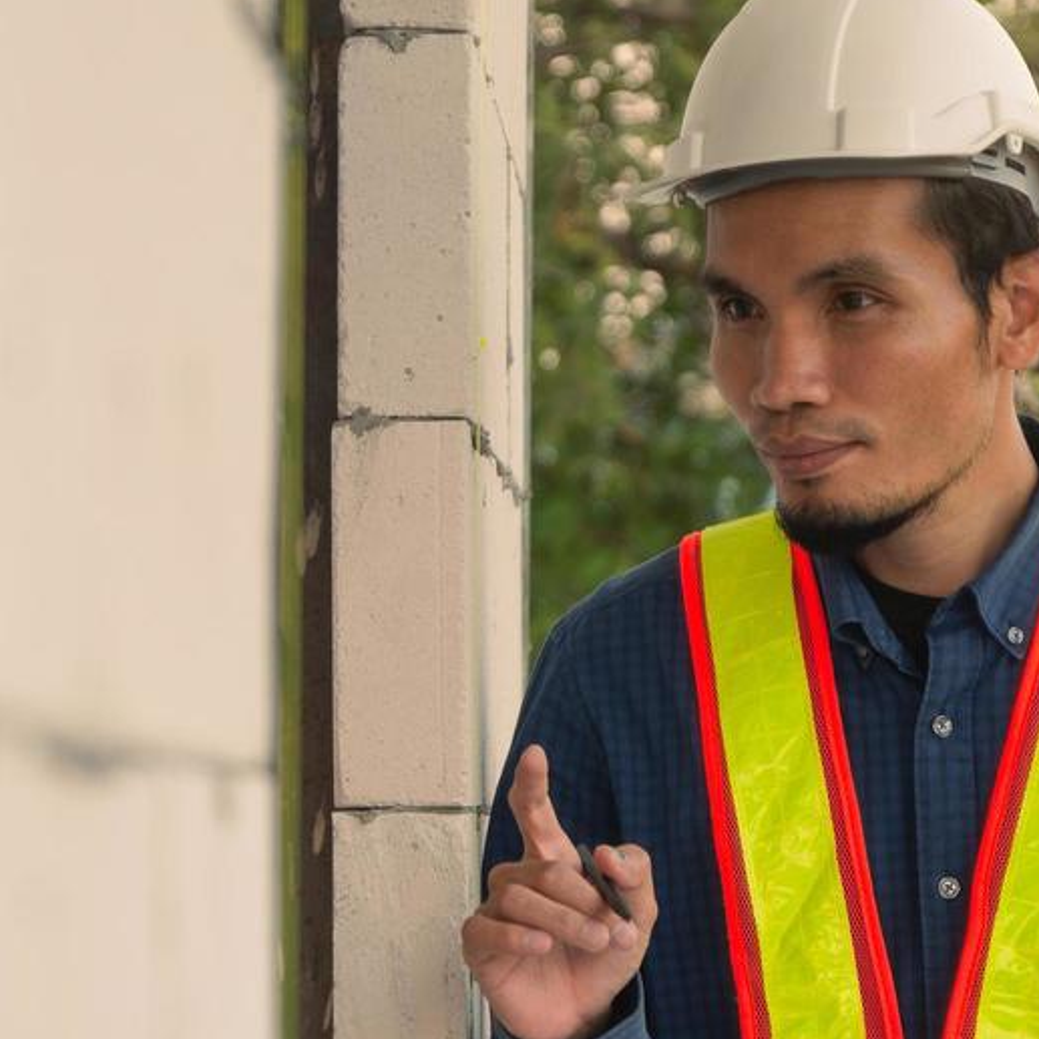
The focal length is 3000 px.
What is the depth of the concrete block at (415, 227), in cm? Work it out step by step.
Opposite edges: (425, 34), (425, 415)
Physical span: about 36.9 cm
Span in the image = 415 - 34 = 381 px
Distance from the camera = focal length * physical span / span in the image = 3000 * 36.9 / 381 = 290.6 cm
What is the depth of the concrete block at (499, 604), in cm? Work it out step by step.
Opposite edges: (495, 455), (490, 798)
Physical span: about 38.2 cm
Span in the image = sqrt((495 - 490)^2 + (798 - 455)^2) = 343 px
Distance from the camera = focal length * physical span / span in the image = 3000 * 38.2 / 343 = 334.1 cm
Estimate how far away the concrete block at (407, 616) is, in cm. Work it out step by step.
Opposite edges: (403, 422), (407, 807)
Physical span: about 37.2 cm
Span in the image = sqrt((407 - 403)^2 + (807 - 422)^2) = 385 px
Distance from the camera = focal length * physical span / span in the image = 3000 * 37.2 / 385 = 289.9 cm
